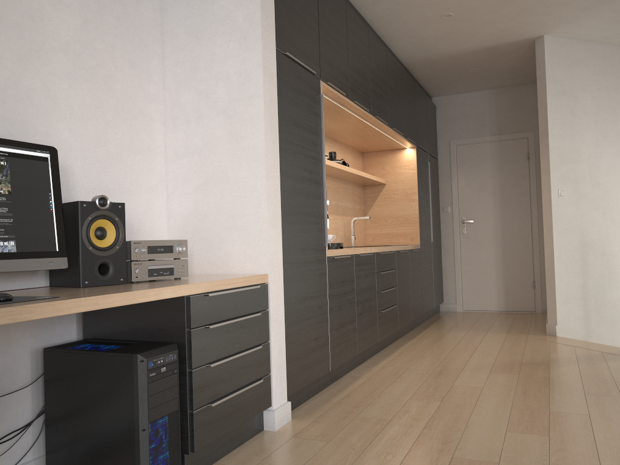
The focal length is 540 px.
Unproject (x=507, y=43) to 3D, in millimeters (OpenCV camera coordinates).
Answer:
(1841, -1762, 5040)

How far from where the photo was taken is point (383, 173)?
585 cm

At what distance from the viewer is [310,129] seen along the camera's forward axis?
315cm

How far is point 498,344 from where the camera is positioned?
4.54 meters

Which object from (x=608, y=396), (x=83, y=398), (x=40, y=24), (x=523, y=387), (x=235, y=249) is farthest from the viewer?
(x=523, y=387)

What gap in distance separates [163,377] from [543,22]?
14.2 ft

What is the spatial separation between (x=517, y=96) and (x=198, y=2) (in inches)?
188

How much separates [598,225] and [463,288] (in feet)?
6.51

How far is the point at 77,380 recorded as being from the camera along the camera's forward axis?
1.96 m

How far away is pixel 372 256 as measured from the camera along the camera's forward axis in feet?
13.6

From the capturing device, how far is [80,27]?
7.80 ft

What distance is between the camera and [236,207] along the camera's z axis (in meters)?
2.69

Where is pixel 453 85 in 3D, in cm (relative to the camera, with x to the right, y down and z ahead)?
(169, -173, 637)

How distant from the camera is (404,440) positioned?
2411 mm

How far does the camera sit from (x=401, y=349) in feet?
14.6

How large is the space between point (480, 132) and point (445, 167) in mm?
578

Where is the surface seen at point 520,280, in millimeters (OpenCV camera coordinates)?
(2499, 572, 6430)

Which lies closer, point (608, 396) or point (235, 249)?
point (235, 249)

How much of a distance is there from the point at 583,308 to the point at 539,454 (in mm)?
3148

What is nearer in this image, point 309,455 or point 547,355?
point 309,455

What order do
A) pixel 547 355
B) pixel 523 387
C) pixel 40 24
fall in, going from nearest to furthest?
pixel 40 24
pixel 523 387
pixel 547 355

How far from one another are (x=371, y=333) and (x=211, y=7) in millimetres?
2488
